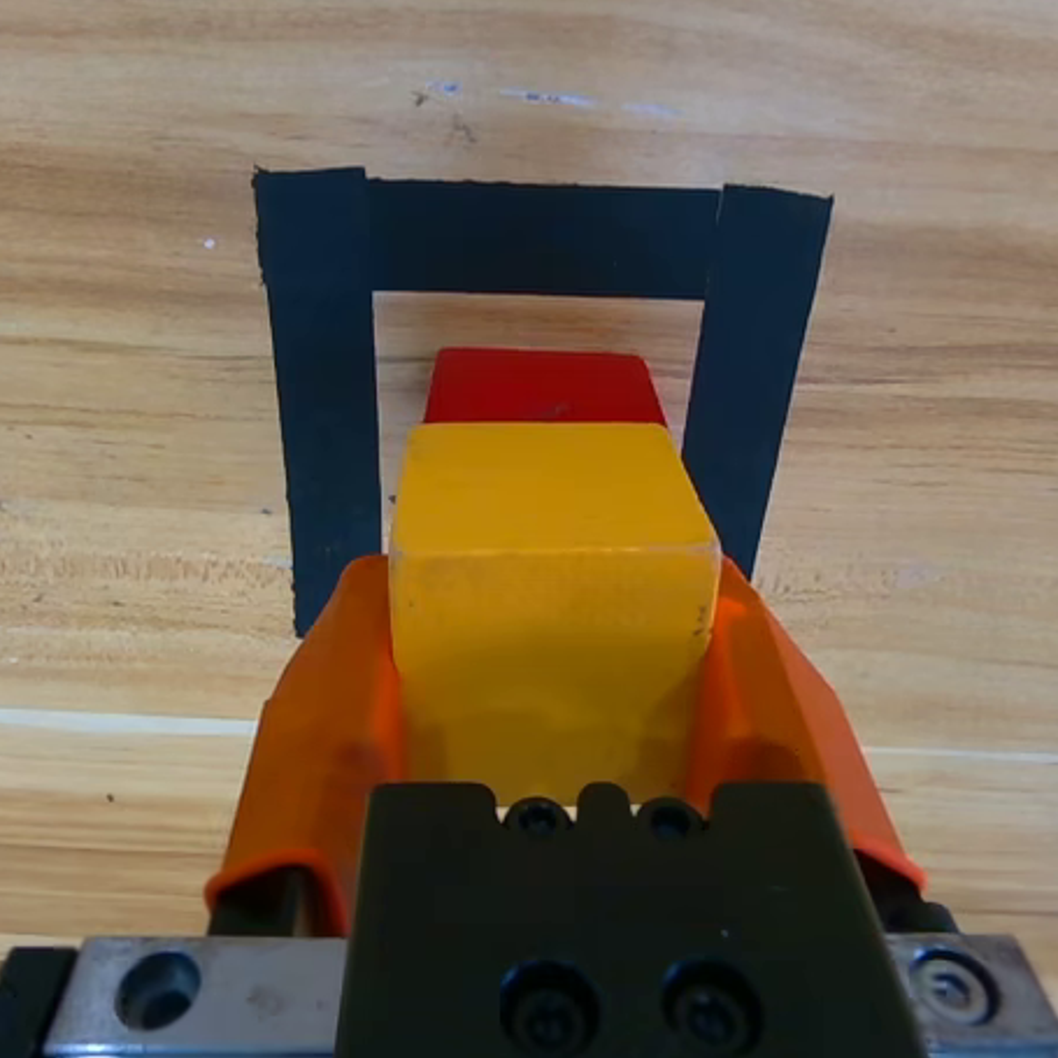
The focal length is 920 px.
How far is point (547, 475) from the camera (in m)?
0.123
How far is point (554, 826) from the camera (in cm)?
8.1
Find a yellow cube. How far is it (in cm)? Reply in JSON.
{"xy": [554, 547], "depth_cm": 10.8}
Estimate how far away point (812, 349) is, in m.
0.174
